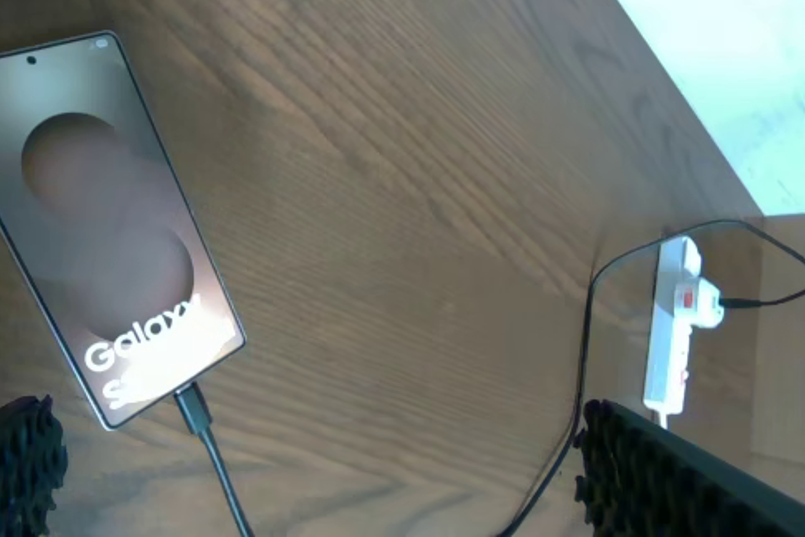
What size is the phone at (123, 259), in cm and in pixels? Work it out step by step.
Actual size ≈ 15.9 cm
Endpoints: (16, 52), (187, 381)
Size in pixels = √((187 - 16)² + (381 - 52)²) = 371 px
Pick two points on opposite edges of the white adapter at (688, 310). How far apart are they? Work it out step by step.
Actual size ≈ 19.8 cm
Endpoints: (677, 413), (695, 245)
Size in pixels = √((695 - 677)² + (413 - 245)²) = 169 px
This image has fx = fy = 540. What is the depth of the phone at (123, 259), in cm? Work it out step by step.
Depth = focal length · actual size / size in pixels = 540 · 15.9 / 371 = 23.1 cm
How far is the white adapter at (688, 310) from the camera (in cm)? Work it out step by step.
Depth = focal length · actual size / size in pixels = 540 · 19.8 / 169 = 63.3 cm
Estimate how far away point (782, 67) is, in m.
0.65
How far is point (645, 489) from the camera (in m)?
0.08
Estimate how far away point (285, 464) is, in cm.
30.1
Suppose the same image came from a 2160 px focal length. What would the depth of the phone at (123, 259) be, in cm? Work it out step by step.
Depth = focal length · actual size / size in pixels = 2160 · 15.9 / 371 = 92.6 cm
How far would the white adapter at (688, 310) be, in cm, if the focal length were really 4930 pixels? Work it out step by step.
Depth = focal length · actual size / size in pixels = 4930 · 19.8 / 169 = 577.6 cm
